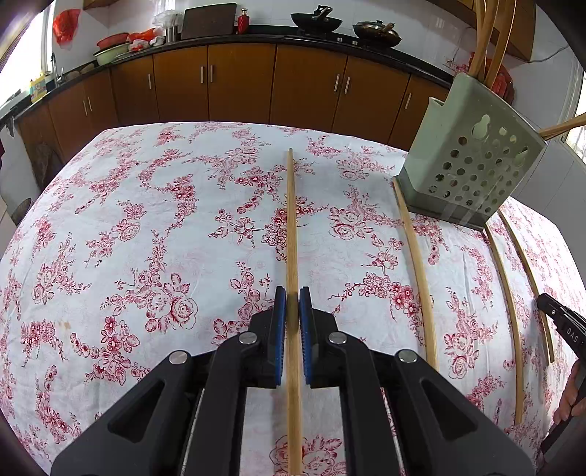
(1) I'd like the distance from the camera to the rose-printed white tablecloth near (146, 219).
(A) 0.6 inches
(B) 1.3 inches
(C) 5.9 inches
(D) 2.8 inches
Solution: (C) 5.9 inches
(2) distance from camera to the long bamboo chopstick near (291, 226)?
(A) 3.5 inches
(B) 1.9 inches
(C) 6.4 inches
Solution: (C) 6.4 inches
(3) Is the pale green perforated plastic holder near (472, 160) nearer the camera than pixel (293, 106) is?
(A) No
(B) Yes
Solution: (B) Yes
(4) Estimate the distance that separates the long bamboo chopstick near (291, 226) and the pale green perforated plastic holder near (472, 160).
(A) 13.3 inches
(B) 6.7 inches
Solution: (B) 6.7 inches
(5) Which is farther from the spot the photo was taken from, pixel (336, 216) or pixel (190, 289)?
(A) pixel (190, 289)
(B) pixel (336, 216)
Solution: (B) pixel (336, 216)
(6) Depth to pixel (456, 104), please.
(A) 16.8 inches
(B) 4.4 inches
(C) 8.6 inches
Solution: (B) 4.4 inches
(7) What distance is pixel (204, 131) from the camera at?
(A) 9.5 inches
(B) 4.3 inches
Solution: (A) 9.5 inches
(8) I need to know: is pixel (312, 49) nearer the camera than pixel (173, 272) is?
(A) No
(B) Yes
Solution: (A) No
